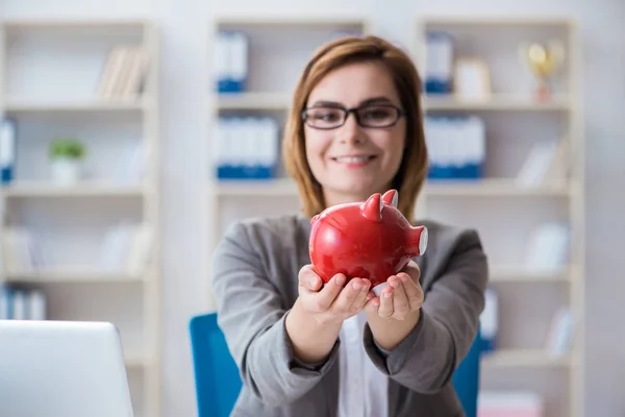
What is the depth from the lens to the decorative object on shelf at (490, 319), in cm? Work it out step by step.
Opposite edges: (489, 287), (488, 351)
Real size parallel to the image plane ≈ 31.9 cm
Size in the image = √((489 − 488)² + (351 − 287)²) = 64 px
Focal length ≈ 840 px
Distance = focal length × real size / size in the image = 840 × 31.9 / 64 = 418.7 cm
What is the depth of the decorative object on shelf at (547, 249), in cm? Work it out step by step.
Opposite edges: (547, 222), (547, 270)
Real size parallel to the image plane ≈ 24.4 cm
Size in the image = 270 − 222 = 48 px
Distance = focal length × real size / size in the image = 840 × 24.4 / 48 = 427.0 cm
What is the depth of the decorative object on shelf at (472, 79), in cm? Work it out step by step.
Opposite edges: (472, 57), (472, 100)
Real size parallel to the image plane ≈ 21.6 cm
Size in the image = 100 − 57 = 43 px
Distance = focal length × real size / size in the image = 840 × 21.6 / 43 = 422.0 cm
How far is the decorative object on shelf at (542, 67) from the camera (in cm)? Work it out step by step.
Opposite edges: (541, 43), (541, 102)
Real size parallel to the image plane ≈ 29.7 cm
Size in the image = 102 − 43 = 59 px
Distance = focal length × real size / size in the image = 840 × 29.7 / 59 = 422.8 cm
